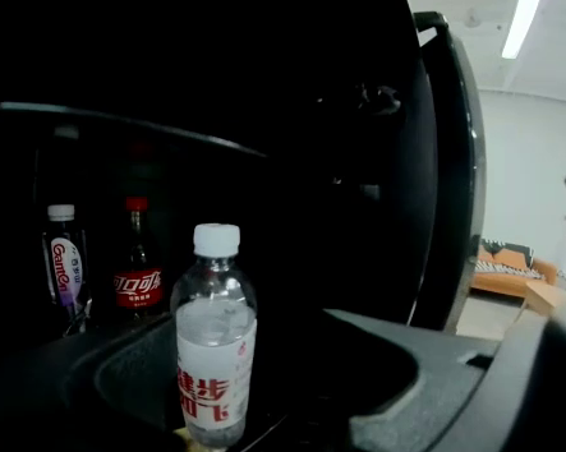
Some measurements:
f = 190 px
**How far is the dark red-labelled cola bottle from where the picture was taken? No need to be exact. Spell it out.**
eighteen centimetres

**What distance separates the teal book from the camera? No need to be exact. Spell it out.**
teal book not found

